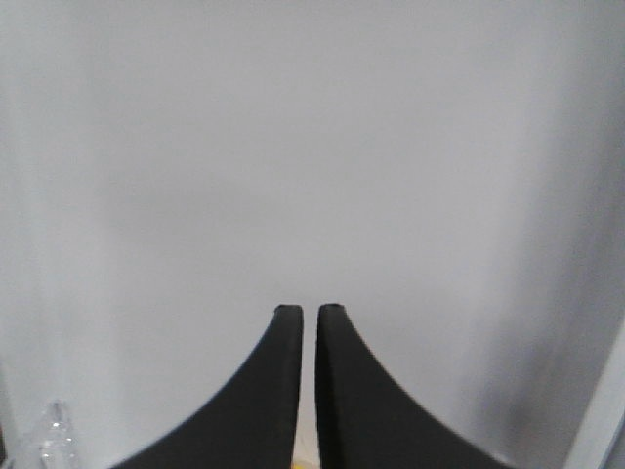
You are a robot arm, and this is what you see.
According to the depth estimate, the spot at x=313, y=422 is 28.8cm from the camera.
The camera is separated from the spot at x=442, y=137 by 22.3cm.
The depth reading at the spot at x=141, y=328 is 27.8cm.
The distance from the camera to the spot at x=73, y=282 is 27.0cm.
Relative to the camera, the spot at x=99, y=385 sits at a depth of 29.2cm.
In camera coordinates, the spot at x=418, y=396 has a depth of 27.1cm.
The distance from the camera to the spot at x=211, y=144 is 23.9cm.
